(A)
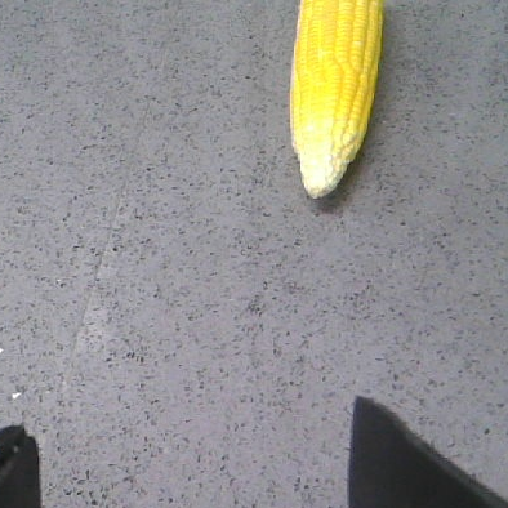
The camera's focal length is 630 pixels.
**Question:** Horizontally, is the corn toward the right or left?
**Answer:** Right

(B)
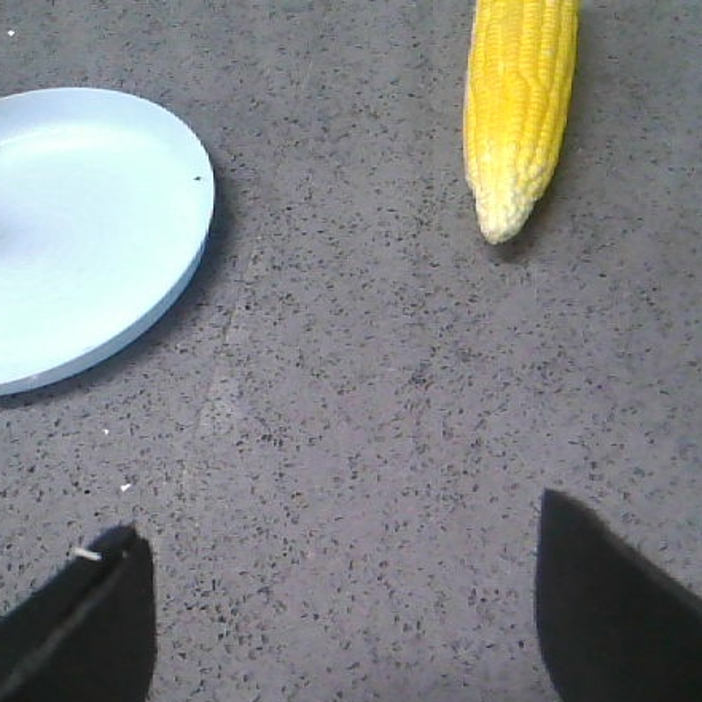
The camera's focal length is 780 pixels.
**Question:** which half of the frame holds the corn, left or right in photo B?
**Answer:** Right

